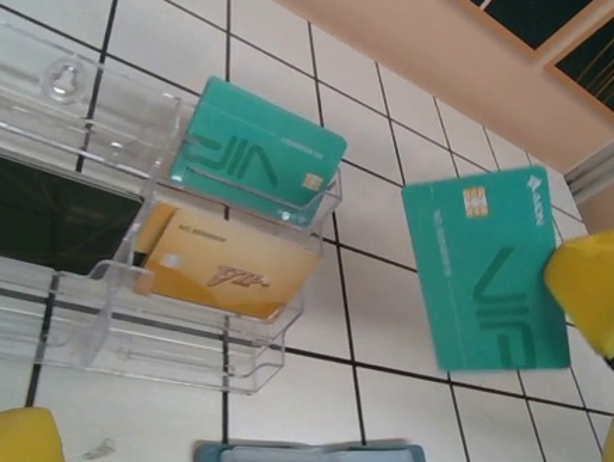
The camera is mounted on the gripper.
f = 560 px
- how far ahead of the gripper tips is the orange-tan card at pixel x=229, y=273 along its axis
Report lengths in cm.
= 18.3
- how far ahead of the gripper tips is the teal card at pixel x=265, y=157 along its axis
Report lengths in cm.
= 21.2
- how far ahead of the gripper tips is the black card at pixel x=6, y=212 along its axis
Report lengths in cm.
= 14.5
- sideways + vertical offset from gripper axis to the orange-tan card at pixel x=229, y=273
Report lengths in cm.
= left 5.3, down 7.6
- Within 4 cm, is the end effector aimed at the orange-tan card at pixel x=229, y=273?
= no
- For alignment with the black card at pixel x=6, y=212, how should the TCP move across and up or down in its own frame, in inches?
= left 5.4, down 1.0
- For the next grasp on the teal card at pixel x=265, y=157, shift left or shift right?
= left
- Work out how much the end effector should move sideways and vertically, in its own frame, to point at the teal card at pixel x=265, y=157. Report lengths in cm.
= left 3.4, down 2.3
